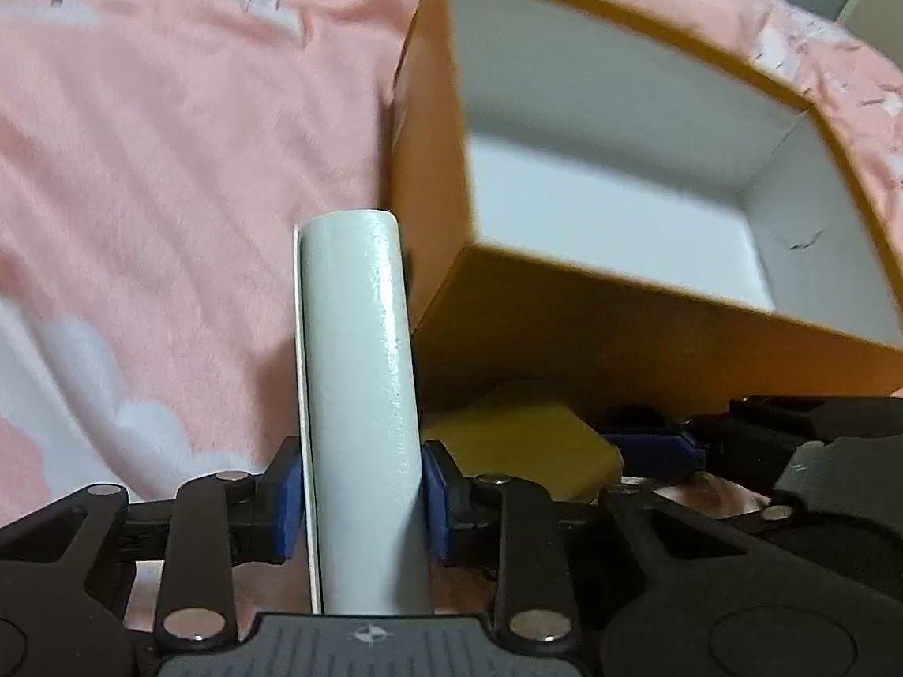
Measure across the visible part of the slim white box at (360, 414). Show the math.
Actual size ≈ 2.8 cm
Endpoints: (299, 418), (416, 411)
Size in pixels = √((416 - 299)² + (418 - 411)²) = 117 px
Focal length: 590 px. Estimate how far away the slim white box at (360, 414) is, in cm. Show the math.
Distance from the camera = focal length · actual size / size in pixels = 590 · 2.8 / 117 = 14.1 cm
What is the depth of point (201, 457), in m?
0.175
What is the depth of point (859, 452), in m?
0.122
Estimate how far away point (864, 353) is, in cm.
20.1
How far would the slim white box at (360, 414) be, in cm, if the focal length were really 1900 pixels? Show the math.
Distance from the camera = focal length · actual size / size in pixels = 1900 · 2.8 / 117 = 45.5 cm
